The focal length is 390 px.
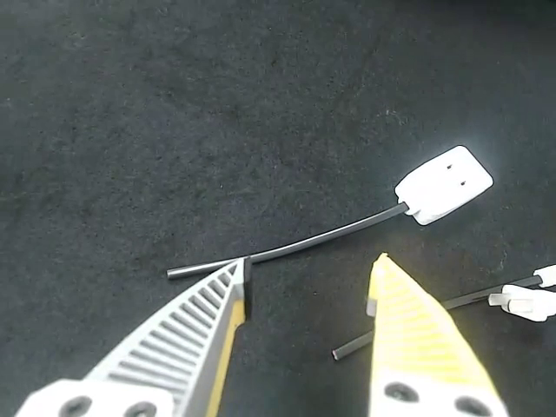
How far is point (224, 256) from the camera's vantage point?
0.653 ft

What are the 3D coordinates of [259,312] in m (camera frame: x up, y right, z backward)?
(-0.052, -0.004, -0.190)

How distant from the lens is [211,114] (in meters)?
0.23

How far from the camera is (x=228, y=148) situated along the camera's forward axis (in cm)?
22.5

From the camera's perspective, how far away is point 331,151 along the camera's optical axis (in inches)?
9.29

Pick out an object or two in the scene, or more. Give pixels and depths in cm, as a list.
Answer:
- white outlet socket (446, 184): 21.5 cm

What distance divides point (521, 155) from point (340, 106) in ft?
0.41

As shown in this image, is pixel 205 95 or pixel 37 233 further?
pixel 205 95

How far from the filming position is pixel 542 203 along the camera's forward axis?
246 mm

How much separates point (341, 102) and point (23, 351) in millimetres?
216

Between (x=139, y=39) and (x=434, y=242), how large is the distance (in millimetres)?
215

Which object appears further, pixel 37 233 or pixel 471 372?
pixel 37 233

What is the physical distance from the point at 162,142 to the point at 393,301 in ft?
0.52

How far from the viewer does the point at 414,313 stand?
0.320 ft

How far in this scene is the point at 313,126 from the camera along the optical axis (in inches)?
9.52

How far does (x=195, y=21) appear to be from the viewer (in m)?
0.26

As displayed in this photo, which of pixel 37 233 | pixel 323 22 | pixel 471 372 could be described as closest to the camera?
pixel 471 372

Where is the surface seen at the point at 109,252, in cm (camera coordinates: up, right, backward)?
(-2.3, -7.6, -19.1)
